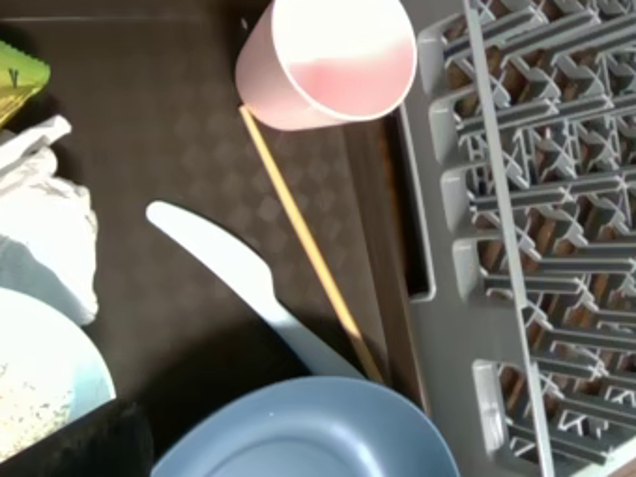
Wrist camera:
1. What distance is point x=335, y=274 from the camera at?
36.4 centimetres
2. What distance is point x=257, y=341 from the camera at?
34.2 centimetres
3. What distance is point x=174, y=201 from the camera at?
32.7 centimetres
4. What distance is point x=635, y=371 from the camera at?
48.2 centimetres
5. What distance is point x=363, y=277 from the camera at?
37.3 centimetres
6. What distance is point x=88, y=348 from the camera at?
26.3 centimetres
